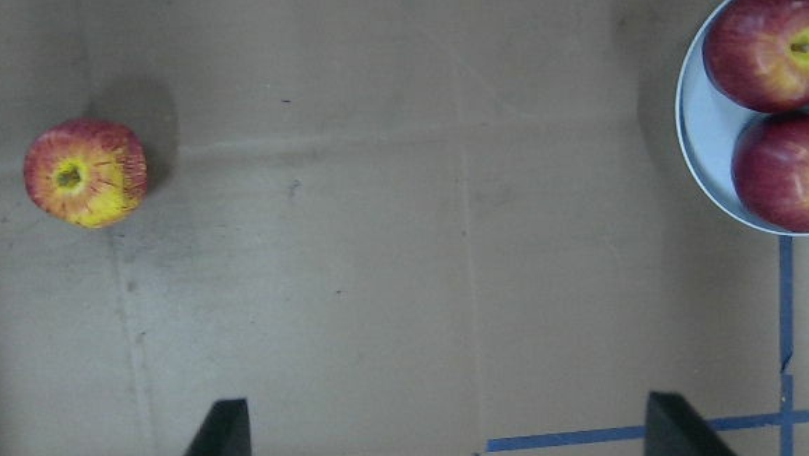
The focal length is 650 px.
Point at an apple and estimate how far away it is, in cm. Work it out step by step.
Pixel: (83, 167)
Opposite edges: (85, 119), (85, 227)
Size in the image = 227 − 119 = 108 px
Actual size ≈ 6.7 cm
Depth = focal length × actual size / size in the image = 650 × 6.7 / 108 = 40.3 cm
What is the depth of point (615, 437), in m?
0.489
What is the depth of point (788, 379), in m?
0.485
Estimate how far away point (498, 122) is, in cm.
45.8
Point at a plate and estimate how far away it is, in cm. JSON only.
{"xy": [710, 120], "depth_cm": 45.4}
